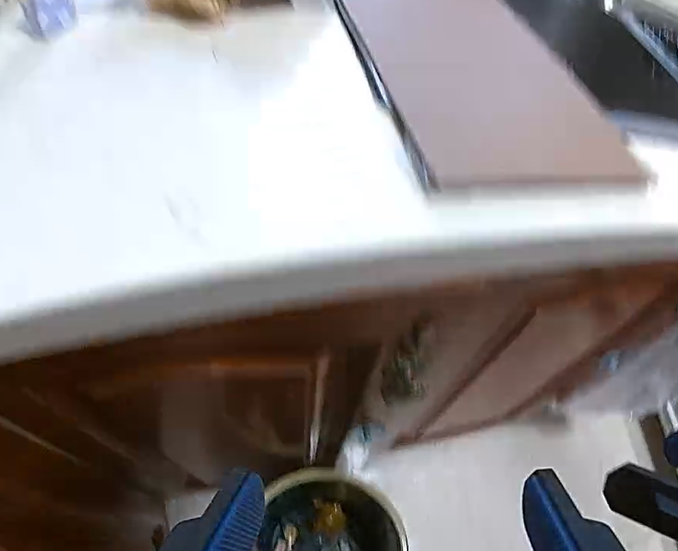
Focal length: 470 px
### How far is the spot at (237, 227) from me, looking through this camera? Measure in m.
I'd estimate 0.259 m.

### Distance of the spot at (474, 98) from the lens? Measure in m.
Around 0.340 m.

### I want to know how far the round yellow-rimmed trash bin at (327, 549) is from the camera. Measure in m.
I'd say 0.845 m.

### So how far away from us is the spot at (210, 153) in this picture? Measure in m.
About 0.288 m from the camera.

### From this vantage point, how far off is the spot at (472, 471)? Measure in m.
1.028 m.

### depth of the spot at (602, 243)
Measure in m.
About 0.309 m.

